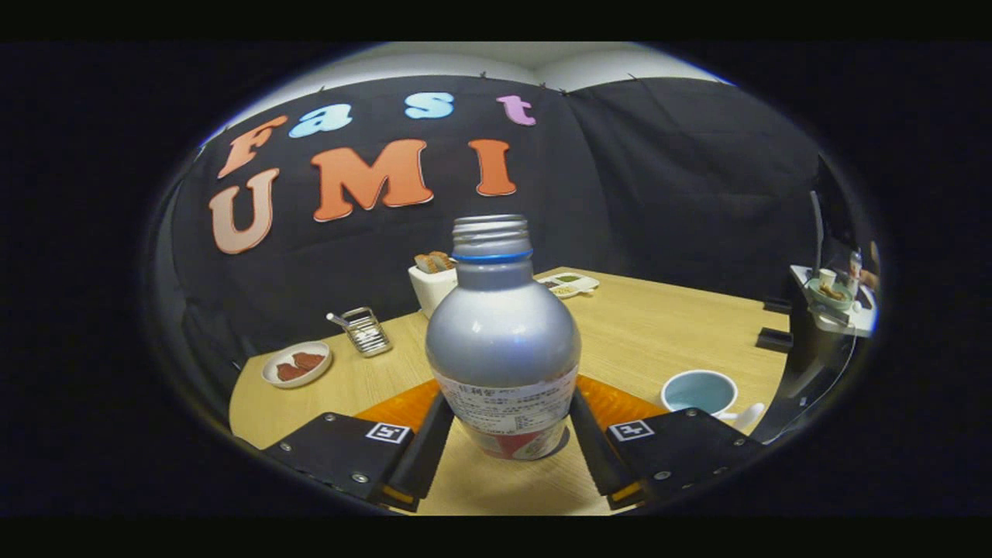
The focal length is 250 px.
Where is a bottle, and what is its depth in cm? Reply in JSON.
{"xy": [504, 343], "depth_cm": 8.1}
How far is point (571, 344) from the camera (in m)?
0.091
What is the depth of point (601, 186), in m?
0.888
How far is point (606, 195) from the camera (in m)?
0.835
